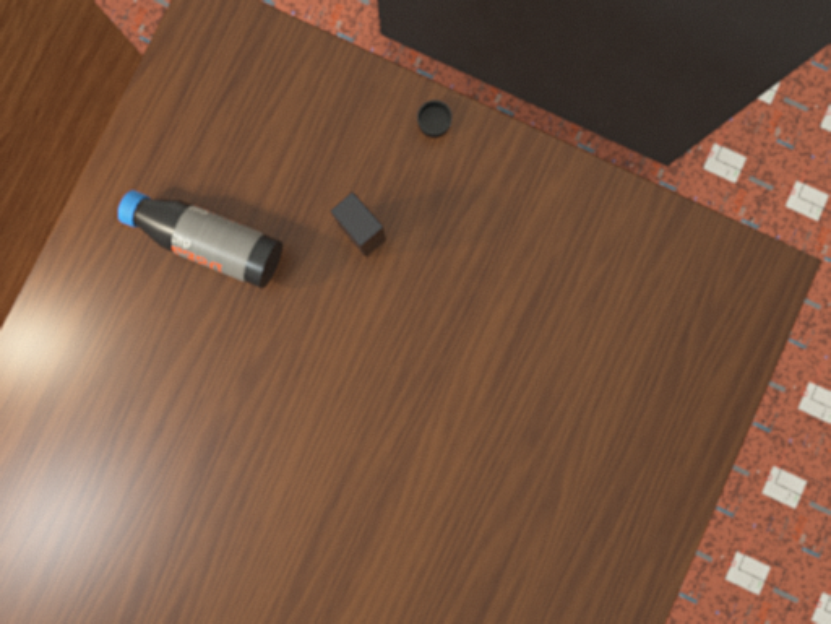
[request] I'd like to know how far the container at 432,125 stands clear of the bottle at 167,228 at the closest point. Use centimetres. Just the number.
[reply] 16
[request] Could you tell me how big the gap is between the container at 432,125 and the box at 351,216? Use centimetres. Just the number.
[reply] 9
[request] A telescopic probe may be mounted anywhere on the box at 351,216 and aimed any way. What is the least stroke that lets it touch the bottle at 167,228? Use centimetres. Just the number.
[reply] 5
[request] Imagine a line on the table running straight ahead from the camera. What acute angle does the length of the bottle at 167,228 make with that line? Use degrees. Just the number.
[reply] 69
